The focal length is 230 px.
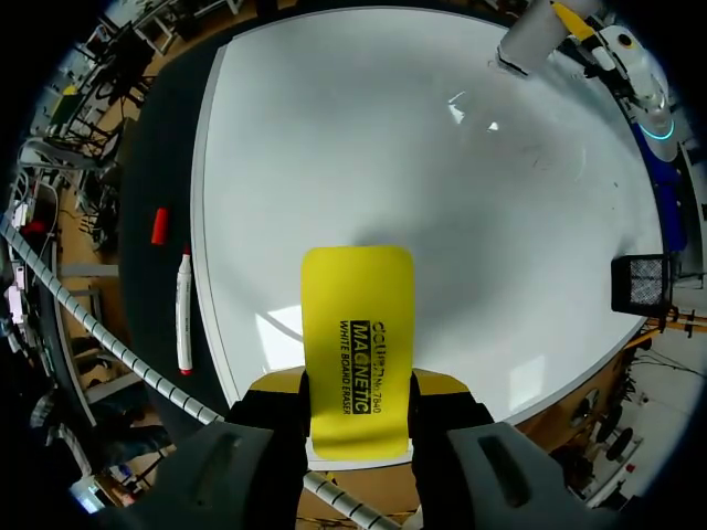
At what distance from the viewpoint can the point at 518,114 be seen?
172 mm

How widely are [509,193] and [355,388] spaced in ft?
0.660

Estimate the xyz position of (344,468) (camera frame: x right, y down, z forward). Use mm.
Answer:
(-16, 202, 173)

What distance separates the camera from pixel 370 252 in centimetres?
9.4

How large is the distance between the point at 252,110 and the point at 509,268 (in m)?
0.287

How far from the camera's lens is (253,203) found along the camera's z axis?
0.176 m

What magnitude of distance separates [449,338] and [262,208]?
0.608 feet

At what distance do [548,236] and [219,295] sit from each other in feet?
1.023

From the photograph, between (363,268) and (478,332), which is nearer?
(363,268)

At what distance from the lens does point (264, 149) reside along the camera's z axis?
0.176 m

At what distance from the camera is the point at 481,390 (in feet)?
0.563

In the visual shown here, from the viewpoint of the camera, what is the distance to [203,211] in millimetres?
176

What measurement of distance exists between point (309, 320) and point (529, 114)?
31.2cm

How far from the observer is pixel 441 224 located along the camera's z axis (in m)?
0.173

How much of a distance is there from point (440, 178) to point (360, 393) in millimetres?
167

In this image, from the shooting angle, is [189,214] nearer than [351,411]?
No

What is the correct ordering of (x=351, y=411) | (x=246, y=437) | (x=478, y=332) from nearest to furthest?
(x=246, y=437) < (x=351, y=411) < (x=478, y=332)

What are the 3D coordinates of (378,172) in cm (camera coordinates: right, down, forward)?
(1.5, -7.8, 17.4)

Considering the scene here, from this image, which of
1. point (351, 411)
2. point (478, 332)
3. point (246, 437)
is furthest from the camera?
point (478, 332)

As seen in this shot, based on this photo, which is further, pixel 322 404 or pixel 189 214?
pixel 189 214

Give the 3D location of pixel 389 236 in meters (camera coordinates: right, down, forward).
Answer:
(0.023, -0.025, 0.174)

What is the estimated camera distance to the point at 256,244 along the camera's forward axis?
0.575 feet

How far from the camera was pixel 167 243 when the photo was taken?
0.599ft
